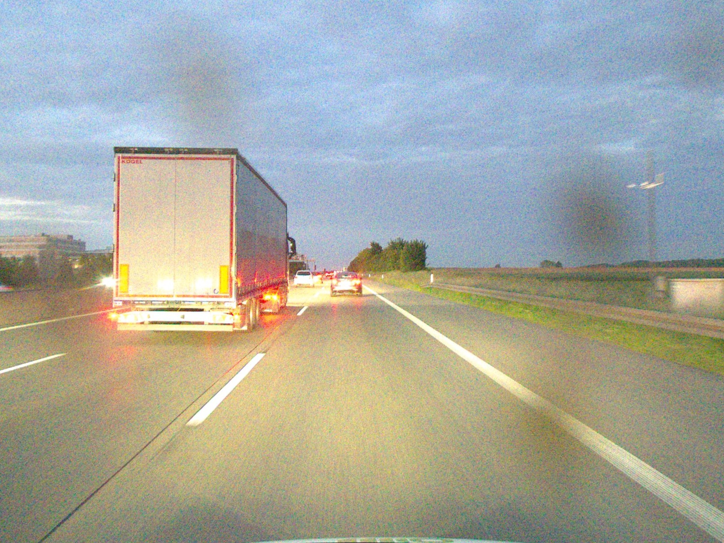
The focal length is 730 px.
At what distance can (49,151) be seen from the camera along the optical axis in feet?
43.8

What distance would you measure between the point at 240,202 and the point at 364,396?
7.50 metres

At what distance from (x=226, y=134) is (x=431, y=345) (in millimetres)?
5900

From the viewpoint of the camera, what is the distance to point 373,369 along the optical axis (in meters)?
11.7

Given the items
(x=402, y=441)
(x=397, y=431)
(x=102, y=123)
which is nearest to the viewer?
(x=402, y=441)

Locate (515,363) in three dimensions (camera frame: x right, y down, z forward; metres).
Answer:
(2.61, 1.50, 12.49)

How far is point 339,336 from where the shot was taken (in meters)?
17.6

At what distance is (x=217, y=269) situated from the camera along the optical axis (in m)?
13.9

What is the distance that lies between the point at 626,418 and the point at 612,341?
28.0 feet

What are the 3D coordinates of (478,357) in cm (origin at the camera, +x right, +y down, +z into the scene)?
(212, 150, 1332)

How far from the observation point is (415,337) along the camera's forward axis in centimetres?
1733

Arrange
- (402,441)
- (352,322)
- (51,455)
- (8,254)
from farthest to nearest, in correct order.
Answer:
(8,254) > (352,322) > (402,441) > (51,455)

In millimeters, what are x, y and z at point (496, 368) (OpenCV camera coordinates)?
(2167, 1500, 11841)

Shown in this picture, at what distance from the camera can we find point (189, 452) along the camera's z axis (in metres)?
6.31

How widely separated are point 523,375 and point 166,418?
569 centimetres

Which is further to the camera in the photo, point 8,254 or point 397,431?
point 8,254

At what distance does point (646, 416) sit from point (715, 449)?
57.2 inches

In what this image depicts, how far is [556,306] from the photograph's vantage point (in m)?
21.4

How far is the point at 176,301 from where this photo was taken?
13.8 m

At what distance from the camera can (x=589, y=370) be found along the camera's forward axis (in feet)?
38.2

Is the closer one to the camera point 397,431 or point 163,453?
point 163,453

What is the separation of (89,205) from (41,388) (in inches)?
196

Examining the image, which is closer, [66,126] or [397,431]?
[397,431]
